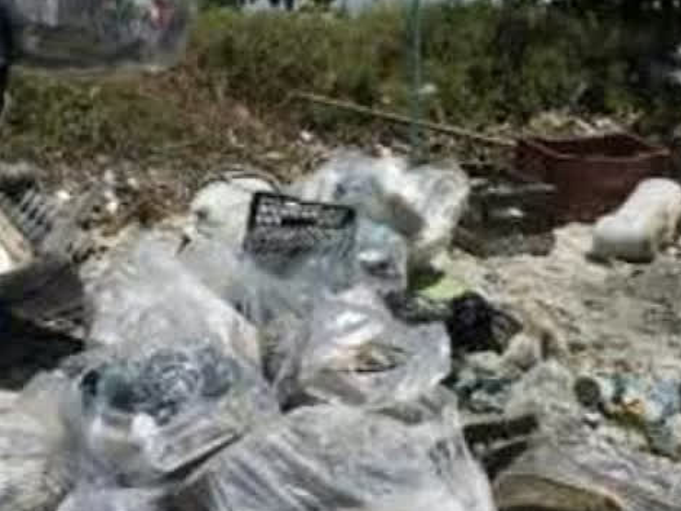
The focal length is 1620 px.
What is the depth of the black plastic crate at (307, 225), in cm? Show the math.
Edge pixels: (245, 230), (356, 230)
True span ≈ 35.4 cm
Apparent span = 356 − 245 = 111 px
Distance = focal length × true span / apparent span = 1620 × 35.4 / 111 = 516.6 cm
